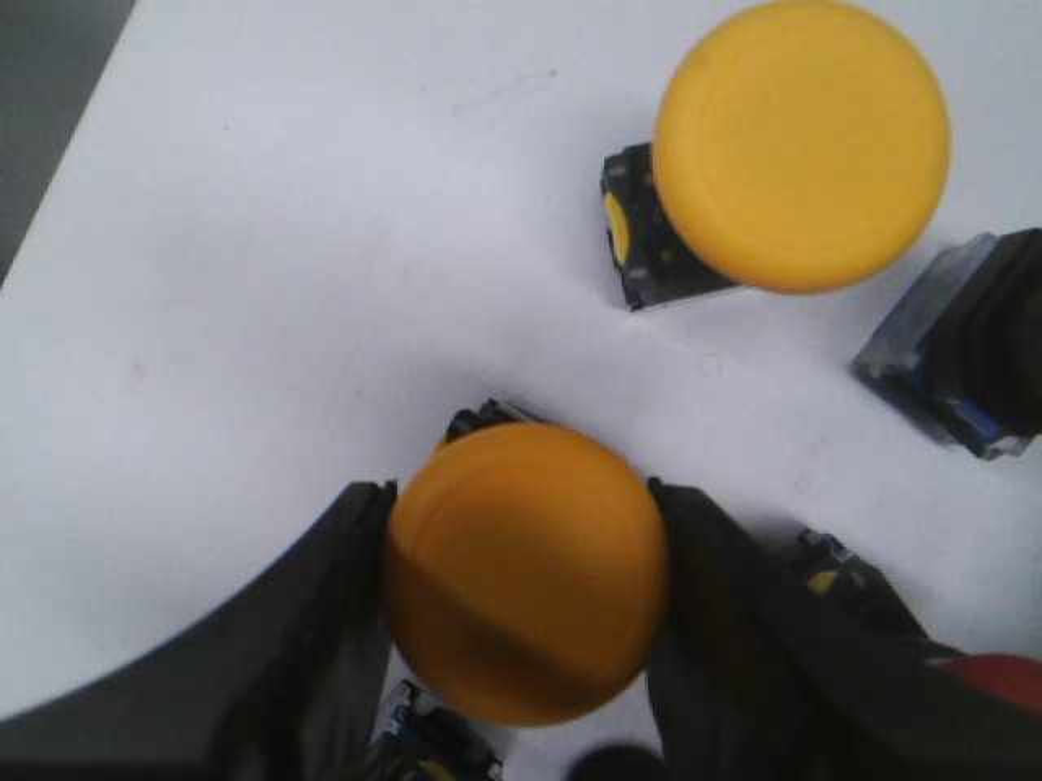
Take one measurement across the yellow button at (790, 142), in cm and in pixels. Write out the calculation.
Real size ≈ 3.8 cm
Edges: (662, 110), (943, 181)
Size in the image = √((943 - 662)² + (181 - 110)²) = 290 px
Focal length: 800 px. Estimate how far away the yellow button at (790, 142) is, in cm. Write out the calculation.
Distance from the camera = focal length × real size / size in the image = 800 × 3.8 / 290 = 10.5 cm
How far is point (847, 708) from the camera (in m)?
0.066
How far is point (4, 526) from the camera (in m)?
0.178
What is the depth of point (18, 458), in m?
0.179
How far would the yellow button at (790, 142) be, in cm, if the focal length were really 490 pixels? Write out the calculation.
Distance from the camera = focal length × real size / size in the image = 490 × 3.8 / 290 = 6.4 cm
